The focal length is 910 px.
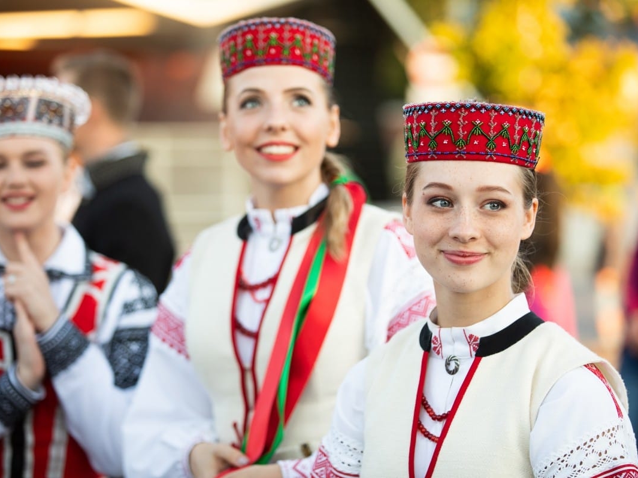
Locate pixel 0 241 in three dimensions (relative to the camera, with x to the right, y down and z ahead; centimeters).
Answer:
(-98, 1, 282)

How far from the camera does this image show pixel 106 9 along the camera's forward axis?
877 cm

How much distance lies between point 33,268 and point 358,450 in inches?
49.1

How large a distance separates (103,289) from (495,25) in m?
4.95

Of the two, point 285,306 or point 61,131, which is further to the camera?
point 61,131

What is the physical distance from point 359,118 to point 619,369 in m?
8.36

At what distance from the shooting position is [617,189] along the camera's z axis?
8.17 metres

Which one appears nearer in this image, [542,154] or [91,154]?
[91,154]

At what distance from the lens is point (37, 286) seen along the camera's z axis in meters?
2.67

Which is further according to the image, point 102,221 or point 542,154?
point 542,154

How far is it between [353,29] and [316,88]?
9.87m

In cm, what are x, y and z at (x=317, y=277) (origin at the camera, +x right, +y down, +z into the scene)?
(0, 10, 234)

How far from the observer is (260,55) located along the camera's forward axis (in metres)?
2.44

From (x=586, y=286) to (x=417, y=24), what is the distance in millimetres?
5463

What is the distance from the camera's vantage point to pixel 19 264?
2.70 metres

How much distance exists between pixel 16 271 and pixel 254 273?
29.1 inches

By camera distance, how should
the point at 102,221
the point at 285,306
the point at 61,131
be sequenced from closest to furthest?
1. the point at 285,306
2. the point at 61,131
3. the point at 102,221

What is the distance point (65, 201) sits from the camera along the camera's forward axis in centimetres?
487

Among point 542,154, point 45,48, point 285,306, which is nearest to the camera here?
point 285,306

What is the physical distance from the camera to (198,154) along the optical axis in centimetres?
1205

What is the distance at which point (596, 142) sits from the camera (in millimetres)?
7185

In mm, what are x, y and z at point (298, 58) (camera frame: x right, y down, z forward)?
(-55, -487, 2450)

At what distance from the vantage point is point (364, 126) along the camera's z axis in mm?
12463
